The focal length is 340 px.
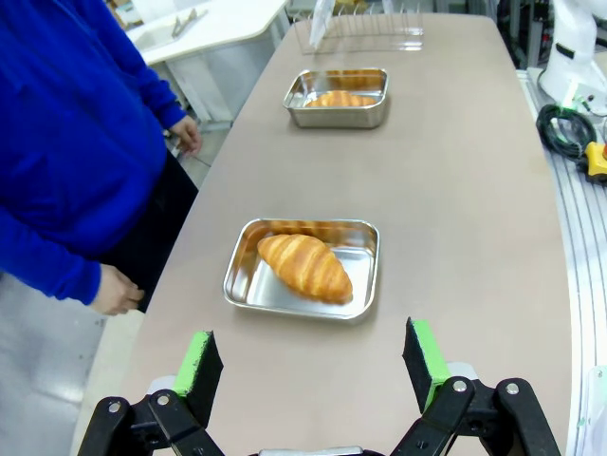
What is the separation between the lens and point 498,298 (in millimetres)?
373

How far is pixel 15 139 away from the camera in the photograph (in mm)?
333

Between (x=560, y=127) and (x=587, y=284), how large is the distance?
1.276 feet

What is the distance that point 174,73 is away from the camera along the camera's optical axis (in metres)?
1.869

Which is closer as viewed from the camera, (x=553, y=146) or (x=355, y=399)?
(x=355, y=399)

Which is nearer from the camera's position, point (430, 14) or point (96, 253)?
point (96, 253)

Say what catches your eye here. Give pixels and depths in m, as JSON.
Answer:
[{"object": "table", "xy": [474, 238], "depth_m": 0.423}]

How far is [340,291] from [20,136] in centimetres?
48.0

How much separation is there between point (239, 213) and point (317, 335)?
24.3 centimetres

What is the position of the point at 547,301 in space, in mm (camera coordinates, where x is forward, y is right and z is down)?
(349, 306, 86)

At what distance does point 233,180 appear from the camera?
594 mm

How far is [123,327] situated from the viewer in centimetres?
154.0

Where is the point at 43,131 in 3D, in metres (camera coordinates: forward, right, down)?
(0.366, -0.364, -0.142)

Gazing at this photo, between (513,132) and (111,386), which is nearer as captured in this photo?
(513,132)

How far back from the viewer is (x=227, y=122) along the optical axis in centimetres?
221.3

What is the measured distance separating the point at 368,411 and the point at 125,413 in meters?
0.322

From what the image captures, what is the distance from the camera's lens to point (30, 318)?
5.788 ft

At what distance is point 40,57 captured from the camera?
32.8cm
